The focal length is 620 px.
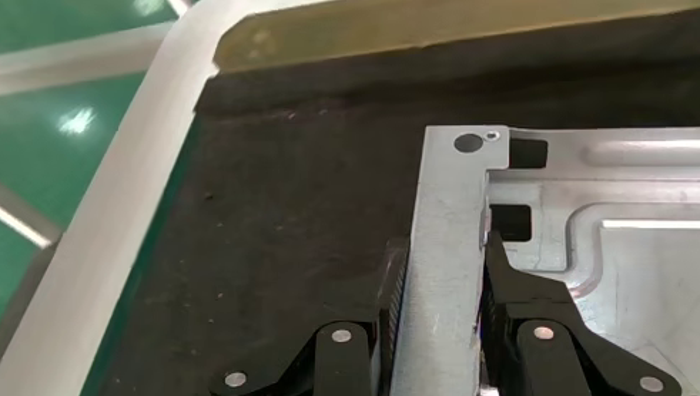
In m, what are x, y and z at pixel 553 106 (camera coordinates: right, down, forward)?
(0.077, -0.035, 0.232)

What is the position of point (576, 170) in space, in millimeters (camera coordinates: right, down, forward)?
(73, -9, 196)

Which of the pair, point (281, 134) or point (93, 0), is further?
point (93, 0)

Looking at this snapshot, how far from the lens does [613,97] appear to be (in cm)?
22.4

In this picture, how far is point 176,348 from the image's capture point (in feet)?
0.761

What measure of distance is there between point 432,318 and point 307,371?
38 millimetres

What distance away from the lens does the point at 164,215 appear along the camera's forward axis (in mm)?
280

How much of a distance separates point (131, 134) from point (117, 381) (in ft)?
0.617

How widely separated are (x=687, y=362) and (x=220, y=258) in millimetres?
171

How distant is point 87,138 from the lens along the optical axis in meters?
1.420

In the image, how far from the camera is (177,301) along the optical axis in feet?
0.804

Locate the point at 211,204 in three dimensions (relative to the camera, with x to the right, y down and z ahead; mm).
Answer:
(-58, 3, 270)

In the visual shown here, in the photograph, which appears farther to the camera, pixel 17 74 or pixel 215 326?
pixel 17 74

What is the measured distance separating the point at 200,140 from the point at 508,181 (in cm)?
15.8

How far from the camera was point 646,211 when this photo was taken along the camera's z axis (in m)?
0.187

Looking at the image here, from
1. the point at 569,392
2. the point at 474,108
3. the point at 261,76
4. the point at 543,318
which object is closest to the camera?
the point at 569,392

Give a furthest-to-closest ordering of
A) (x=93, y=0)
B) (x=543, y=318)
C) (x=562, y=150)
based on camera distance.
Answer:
(x=93, y=0)
(x=562, y=150)
(x=543, y=318)

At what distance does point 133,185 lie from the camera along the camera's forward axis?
0.351 metres

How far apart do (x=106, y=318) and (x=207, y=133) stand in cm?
9.8

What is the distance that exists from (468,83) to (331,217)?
7.8 centimetres

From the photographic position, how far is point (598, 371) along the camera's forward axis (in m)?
0.105

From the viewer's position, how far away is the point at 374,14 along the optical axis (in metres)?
0.291

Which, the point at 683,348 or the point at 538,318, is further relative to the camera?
the point at 683,348
